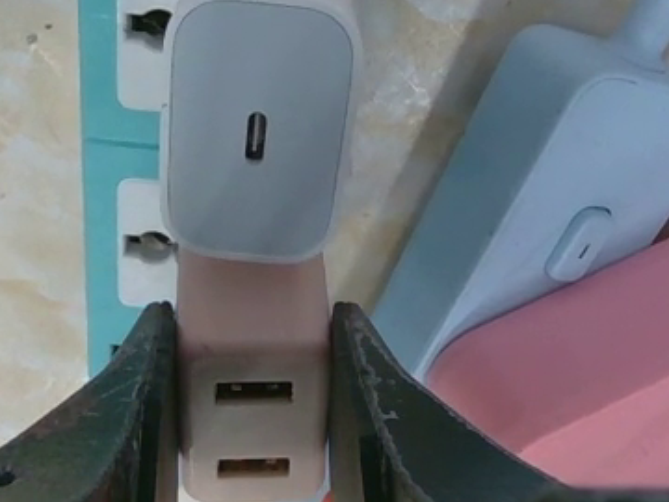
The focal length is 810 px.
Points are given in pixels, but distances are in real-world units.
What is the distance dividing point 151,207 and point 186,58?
0.216ft

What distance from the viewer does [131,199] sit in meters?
0.167

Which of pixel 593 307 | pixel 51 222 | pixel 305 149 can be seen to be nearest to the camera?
pixel 305 149

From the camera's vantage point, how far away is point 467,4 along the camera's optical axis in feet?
0.580

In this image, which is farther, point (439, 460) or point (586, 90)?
point (586, 90)

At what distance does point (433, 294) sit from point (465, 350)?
0.014 meters

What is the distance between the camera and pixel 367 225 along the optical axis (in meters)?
0.210

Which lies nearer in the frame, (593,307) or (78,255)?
(593,307)

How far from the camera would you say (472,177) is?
174 mm

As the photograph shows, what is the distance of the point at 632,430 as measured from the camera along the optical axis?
0.173 m

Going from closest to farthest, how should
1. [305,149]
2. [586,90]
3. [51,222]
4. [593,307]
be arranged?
[305,149], [586,90], [593,307], [51,222]

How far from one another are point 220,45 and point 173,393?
4.6cm

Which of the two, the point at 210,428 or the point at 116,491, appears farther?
the point at 210,428

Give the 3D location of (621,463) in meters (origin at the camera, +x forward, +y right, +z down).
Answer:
(0.181, 0.062, 0.046)

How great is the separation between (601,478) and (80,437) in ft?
0.434

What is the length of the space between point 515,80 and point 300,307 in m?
0.070

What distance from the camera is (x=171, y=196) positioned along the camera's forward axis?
0.119 meters

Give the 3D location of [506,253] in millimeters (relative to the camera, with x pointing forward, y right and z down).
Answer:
(170, 35, 0)

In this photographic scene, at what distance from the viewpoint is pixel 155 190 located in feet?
0.543

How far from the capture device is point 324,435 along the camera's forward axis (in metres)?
0.134

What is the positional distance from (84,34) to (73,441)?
0.089m

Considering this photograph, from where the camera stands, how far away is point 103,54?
14.8 centimetres

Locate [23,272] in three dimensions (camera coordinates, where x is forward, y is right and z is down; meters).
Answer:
(0.214, -0.085, 0.006)
